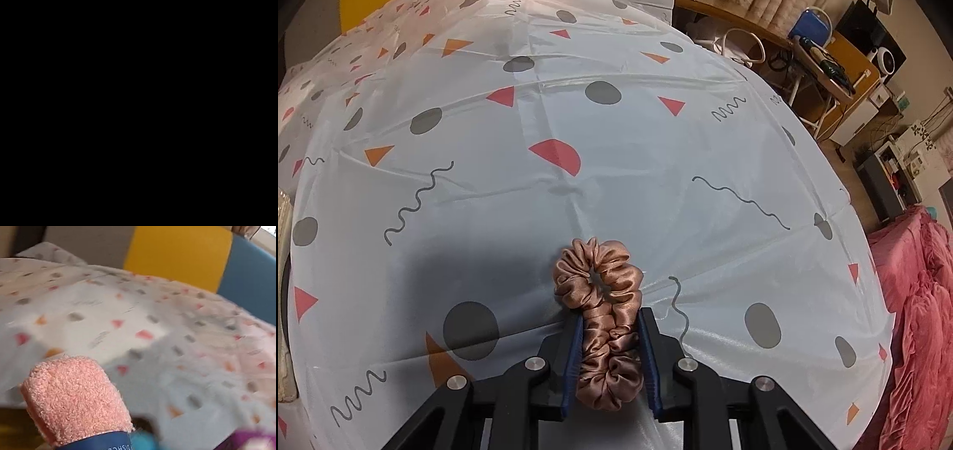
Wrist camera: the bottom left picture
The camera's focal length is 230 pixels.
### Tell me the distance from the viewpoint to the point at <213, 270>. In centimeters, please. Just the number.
87.6

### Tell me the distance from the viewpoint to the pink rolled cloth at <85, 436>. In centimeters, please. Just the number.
9.4

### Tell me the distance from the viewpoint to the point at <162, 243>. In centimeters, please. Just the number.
86.4

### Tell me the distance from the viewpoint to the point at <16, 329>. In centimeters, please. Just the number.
39.3

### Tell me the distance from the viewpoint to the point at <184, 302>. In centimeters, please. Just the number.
81.1

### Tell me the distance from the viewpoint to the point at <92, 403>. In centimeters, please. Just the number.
10.5

